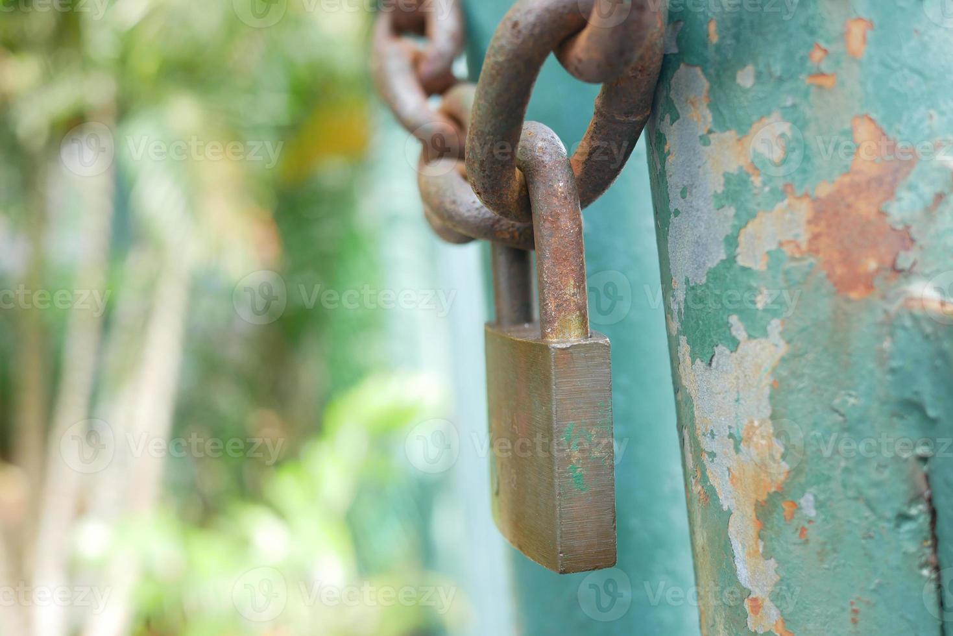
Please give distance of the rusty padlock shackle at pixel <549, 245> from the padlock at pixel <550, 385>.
Approx. 2.4 centimeters.
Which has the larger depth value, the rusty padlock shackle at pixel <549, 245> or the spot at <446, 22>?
The spot at <446, 22>.
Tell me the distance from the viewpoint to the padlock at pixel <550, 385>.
Approx. 16.7 centimeters.
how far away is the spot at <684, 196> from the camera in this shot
Approx. 16.0 centimeters.
